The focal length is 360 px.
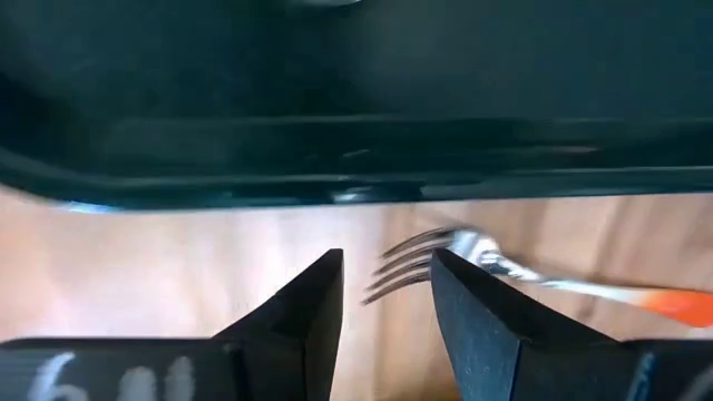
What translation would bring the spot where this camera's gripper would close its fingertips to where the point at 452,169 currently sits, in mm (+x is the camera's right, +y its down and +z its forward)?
(22, -31, 14)

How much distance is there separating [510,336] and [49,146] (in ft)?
0.436

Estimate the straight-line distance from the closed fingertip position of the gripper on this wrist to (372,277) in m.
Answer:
0.046

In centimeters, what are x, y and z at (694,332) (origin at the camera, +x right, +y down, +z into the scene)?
(18.6, 7.2, 19.9)

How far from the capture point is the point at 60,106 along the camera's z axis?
103 millimetres

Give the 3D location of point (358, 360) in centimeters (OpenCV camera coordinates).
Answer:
(0.0, 7.6, 17.5)

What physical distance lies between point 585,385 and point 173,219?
130mm

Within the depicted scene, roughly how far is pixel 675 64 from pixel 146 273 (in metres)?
0.208

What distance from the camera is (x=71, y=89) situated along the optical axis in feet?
0.334

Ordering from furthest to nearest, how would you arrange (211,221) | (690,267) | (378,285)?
(690,267) > (378,285) > (211,221)

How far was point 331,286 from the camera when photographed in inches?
3.08

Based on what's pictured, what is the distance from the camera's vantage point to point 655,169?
0.135 metres

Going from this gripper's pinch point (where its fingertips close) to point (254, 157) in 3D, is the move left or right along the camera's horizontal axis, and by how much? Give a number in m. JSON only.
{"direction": "left", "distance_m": 0.043}

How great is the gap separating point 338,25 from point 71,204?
0.100 meters

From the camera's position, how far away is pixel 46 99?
10.2 cm

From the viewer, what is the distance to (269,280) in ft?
0.485

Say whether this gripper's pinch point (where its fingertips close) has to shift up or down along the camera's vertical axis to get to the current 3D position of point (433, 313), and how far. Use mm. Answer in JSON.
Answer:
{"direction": "down", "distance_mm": 32}

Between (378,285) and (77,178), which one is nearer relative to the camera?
(77,178)

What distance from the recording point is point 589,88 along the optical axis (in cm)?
12.1

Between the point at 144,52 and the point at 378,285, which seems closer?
the point at 144,52

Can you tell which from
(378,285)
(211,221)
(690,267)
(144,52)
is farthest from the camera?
(690,267)

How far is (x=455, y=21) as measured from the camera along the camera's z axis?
4.22 inches

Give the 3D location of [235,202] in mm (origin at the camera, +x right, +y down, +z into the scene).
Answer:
(-40, 0, 118)

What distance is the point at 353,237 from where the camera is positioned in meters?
0.143

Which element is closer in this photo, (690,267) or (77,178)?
(77,178)

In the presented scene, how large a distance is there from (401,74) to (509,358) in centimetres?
8.3
